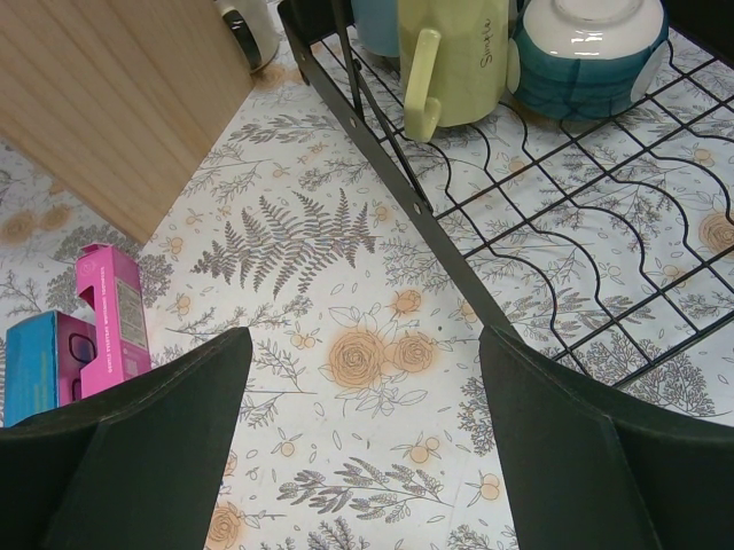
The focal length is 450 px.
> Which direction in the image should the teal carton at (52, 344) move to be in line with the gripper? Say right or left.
right
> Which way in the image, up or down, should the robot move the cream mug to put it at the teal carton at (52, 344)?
down
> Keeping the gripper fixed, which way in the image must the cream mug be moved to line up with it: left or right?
left
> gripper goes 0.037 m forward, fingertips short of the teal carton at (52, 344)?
yep
